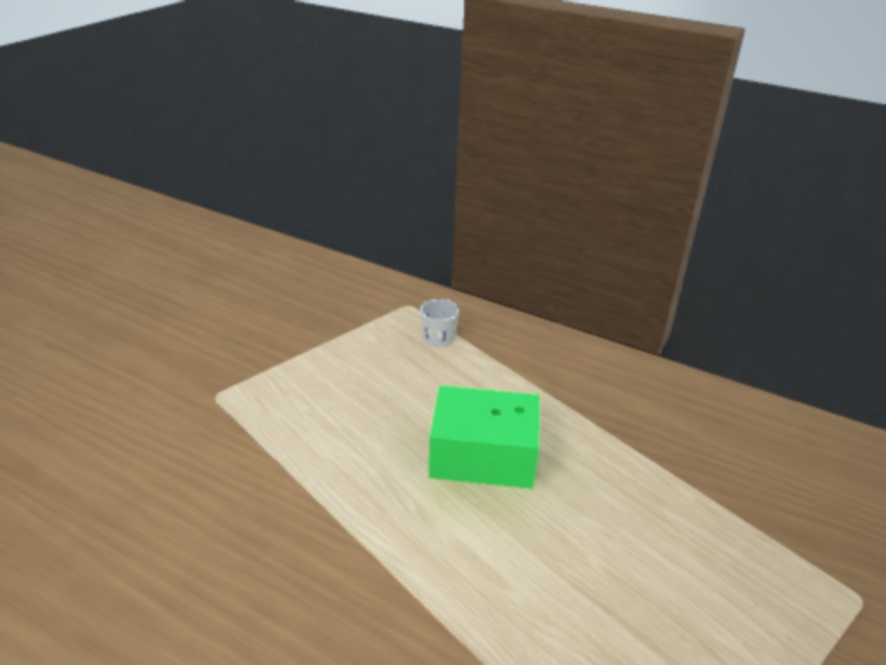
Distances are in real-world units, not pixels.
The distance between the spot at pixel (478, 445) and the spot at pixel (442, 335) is 17.0 cm.
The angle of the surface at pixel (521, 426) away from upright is 90°.
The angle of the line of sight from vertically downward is 55°.
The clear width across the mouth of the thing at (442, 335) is 3.3 cm.
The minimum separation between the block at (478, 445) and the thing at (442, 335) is 10.2 cm.
